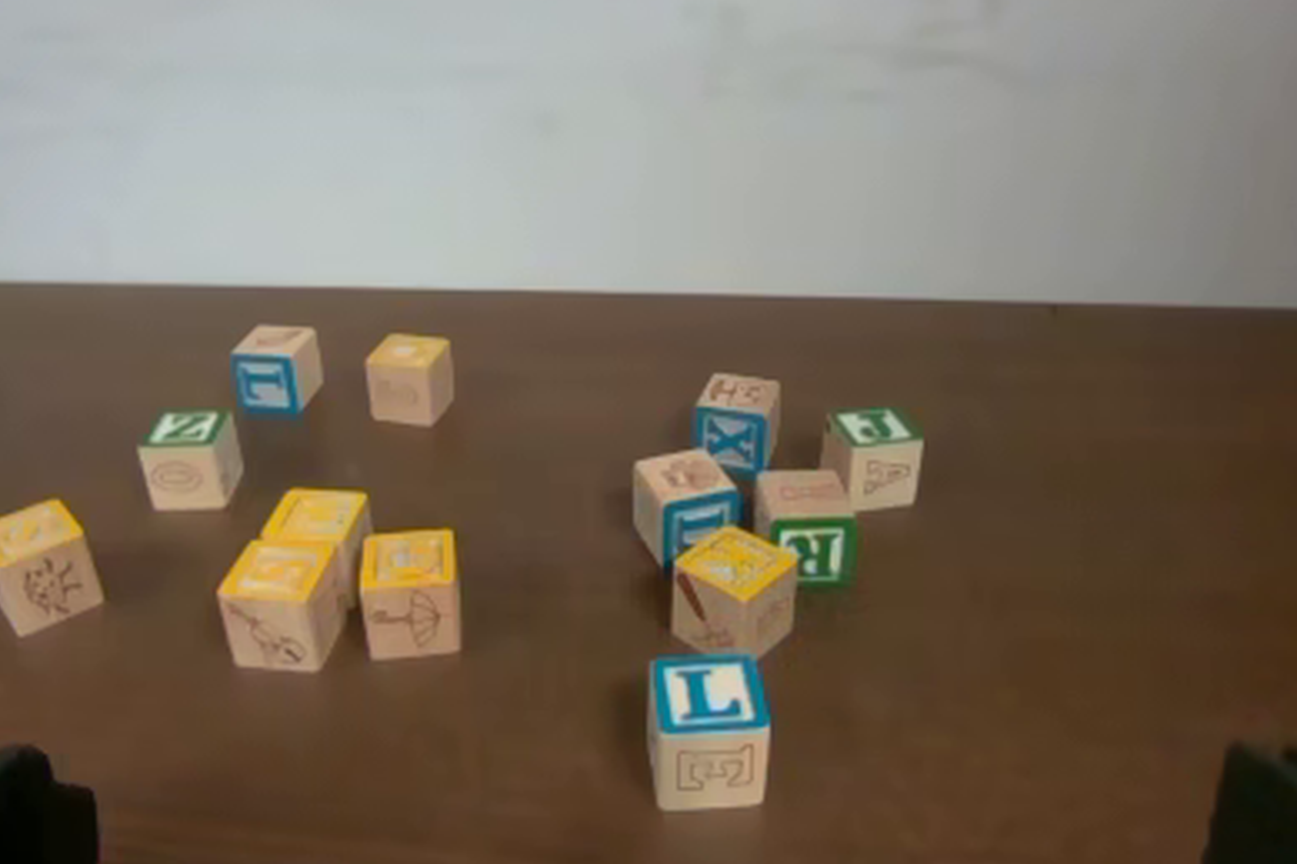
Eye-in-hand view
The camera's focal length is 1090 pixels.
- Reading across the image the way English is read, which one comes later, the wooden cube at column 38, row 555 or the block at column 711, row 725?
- The block.
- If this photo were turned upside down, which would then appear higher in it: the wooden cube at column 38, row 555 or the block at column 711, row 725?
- The block.
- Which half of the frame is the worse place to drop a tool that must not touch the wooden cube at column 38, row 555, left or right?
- Left.
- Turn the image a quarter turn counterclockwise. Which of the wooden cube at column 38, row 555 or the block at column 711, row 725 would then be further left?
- The wooden cube.
